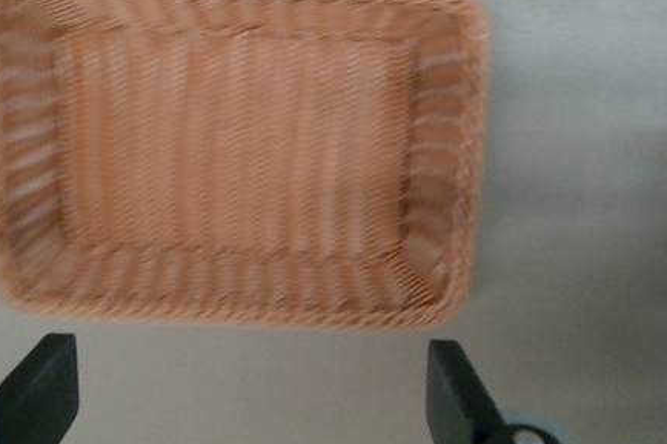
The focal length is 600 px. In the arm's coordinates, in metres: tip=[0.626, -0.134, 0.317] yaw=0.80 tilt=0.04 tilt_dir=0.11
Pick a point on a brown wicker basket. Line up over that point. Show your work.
Brown wicker basket: at (232, 148)
Where the gripper would land: (264, 180)
Error right in the image: about -0.024 m
Error up in the image: about 0.027 m
Image right, in the arm's axes = (cos(yaw), sin(yaw)) = (cos(0.80), sin(0.80)) = (0.697, 0.717)
Image up, in the arm's axes = (-sin(yaw), cos(yaw)) = (-0.717, 0.697)
Move = error right * image right + error up * image up = -0.024 * (0.697, 0.717) + 0.027 * (-0.717, 0.697) = (-0.036, 0.002) m
Target = tip + move = (0.626, -0.134) + (-0.036, 0.002) = (0.590, -0.132) m
Length of the move = sqrt((-0.036)^2 + 0.002^2) = 0.036 m
Already lined up (within 0.02 m)? 0.036 >= 0.02, so no
